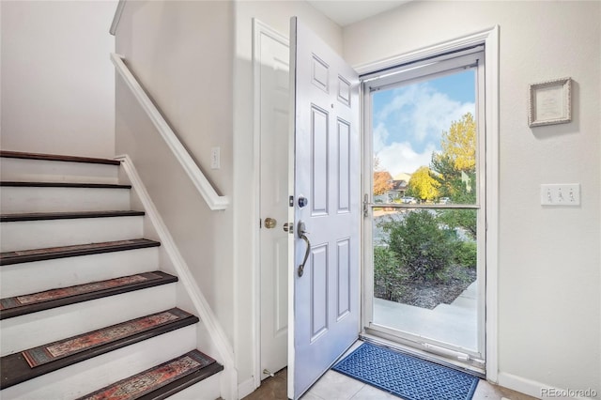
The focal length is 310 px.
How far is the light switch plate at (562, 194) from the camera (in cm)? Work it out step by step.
Edges: (540, 194), (580, 194)
Physical size ≈ 19.9 cm
Apparent size = 580 - 540 = 40 px
Depth = focal length * physical size / apparent size = 310 * 19.9 / 40 = 154.2 cm
